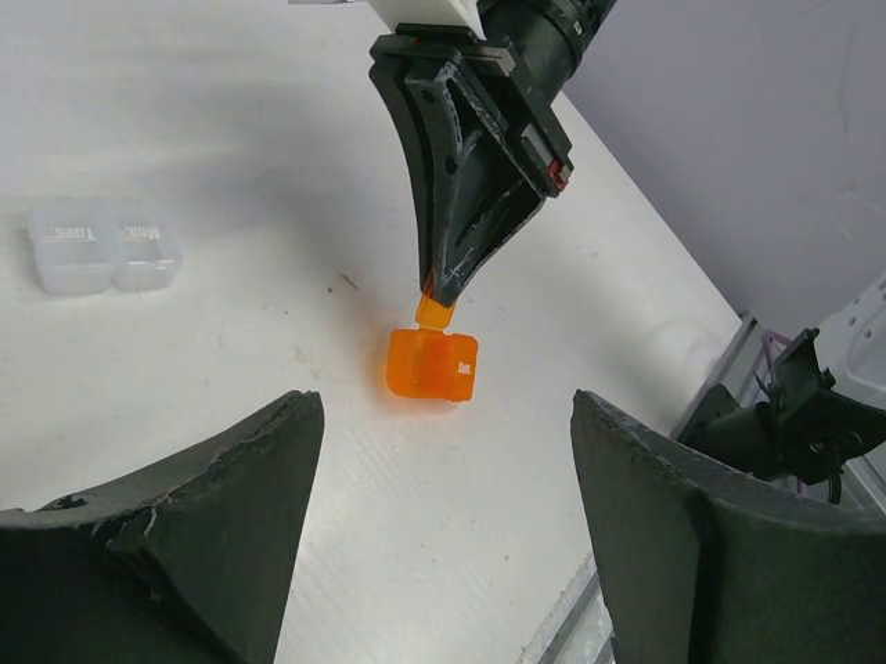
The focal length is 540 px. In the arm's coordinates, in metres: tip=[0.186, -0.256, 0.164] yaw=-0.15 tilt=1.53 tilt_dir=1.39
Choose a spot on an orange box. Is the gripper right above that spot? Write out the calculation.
Orange box: pixel (432, 365)
Spot straight below the gripper: (269, 536)
Error right in the picture ≈ 0.063 m
Error up in the picture ≈ 0.099 m
Picture right, in the arm's axes = (cos(yaw), sin(yaw)) = (cos(-0.15), sin(-0.15)) = (0.989, -0.149)
Picture up, in the arm's axes = (-sin(yaw), cos(yaw)) = (0.149, 0.989)
Move = error right * picture right + error up * picture up = 0.063 * (0.989, -0.149) + 0.099 * (0.149, 0.989) = (0.077, 0.089) m
New position = tip + move = (0.186, -0.256) + (0.077, 0.089) = (0.263, -0.167) m
Distance to move = sqrt(0.077^2 + 0.089^2) = 0.118 m
Lined up (within 0.02 m)? 0.118 >= 0.02, so no
